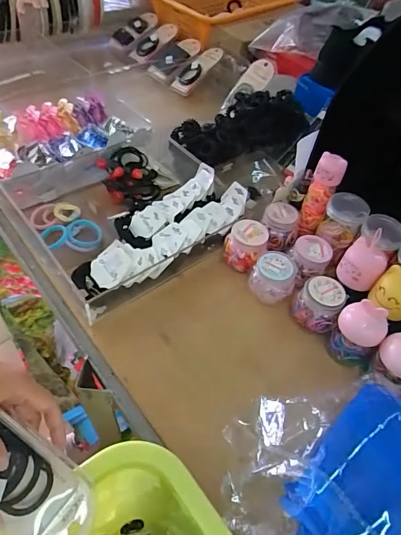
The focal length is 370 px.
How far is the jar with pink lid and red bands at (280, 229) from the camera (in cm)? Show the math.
Edge pixels: (280, 201), (280, 251)
Real size ≈ 7.7 cm
Size in the image = 251 − 201 = 50 px
Depth = focal length × real size / size in the image = 370 × 7.7 / 50 = 57.0 cm
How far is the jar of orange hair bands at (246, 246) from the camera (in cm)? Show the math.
Edge pixels: (246, 219), (246, 273)
Real size ≈ 7.9 cm
Size in the image = 273 − 219 = 54 px
Depth = focal length × real size / size in the image = 370 × 7.9 / 54 = 54.1 cm
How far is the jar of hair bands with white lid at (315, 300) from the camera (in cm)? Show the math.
Edge pixels: (332, 278), (304, 328)
Real size ≈ 7.6 cm
Size in the image = √((332 − 304)² + (328 − 278)²) = 57 px
Depth = focal length × real size / size in the image = 370 × 7.6 / 57 = 49.3 cm
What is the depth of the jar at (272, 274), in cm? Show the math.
Edge pixels: (272, 251), (272, 304)
Real size ≈ 7.4 cm
Size in the image = 304 − 251 = 53 px
Depth = focal length × real size / size in the image = 370 × 7.4 / 53 = 51.7 cm
